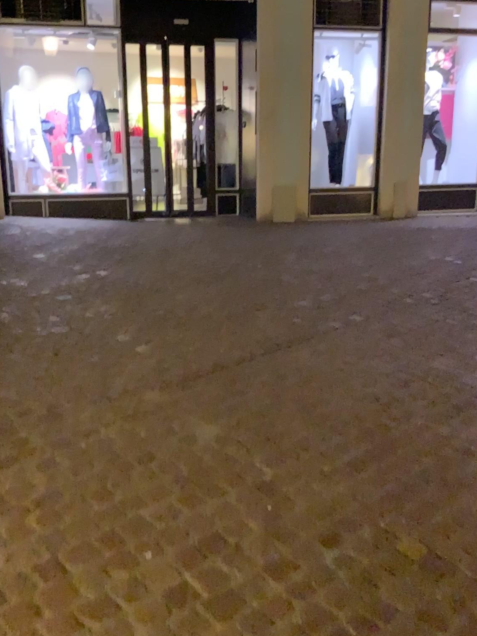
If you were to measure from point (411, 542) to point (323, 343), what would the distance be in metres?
1.73

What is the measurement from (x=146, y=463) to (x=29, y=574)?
0.69 meters

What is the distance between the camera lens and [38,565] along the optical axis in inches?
78.2

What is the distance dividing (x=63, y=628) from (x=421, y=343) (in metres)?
2.72

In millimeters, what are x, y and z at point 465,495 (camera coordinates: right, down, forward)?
(837, 654, 2518)

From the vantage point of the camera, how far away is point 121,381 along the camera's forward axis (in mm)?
3239

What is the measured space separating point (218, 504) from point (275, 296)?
244cm

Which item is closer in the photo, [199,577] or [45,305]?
[199,577]

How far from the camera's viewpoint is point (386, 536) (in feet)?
7.37

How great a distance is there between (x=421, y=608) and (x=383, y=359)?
73.0 inches

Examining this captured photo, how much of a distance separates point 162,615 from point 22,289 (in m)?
3.05

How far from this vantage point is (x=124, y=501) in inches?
91.1

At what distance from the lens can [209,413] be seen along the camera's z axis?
300cm

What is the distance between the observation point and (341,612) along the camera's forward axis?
1.91 meters

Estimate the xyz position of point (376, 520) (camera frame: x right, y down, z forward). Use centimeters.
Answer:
(47, 69, 232)

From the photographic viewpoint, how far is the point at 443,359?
374cm

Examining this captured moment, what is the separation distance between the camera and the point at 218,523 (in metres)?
2.24

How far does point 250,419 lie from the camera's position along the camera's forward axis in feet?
9.72

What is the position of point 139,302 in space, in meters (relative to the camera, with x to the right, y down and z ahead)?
(-0.64, -0.10, 4.36)
